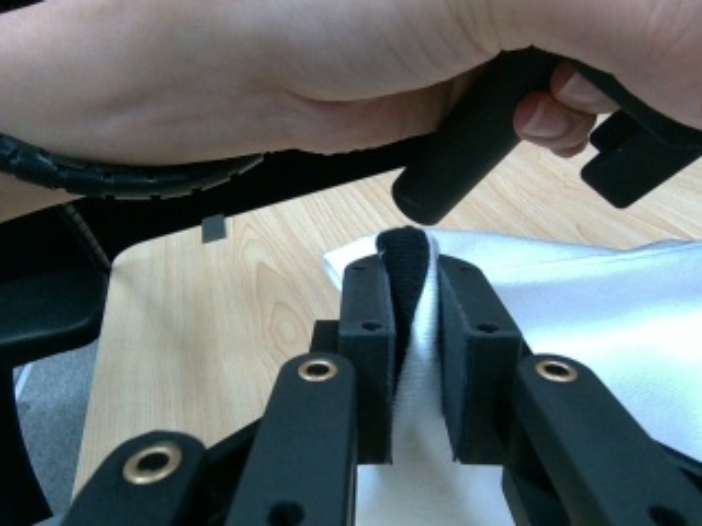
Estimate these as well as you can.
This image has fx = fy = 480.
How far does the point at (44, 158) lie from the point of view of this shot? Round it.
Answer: Roughly 5 inches.
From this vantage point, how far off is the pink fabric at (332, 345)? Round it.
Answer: No pink fabric in view.
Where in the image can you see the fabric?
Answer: (415, 329)
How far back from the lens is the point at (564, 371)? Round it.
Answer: Roughly 3 inches.
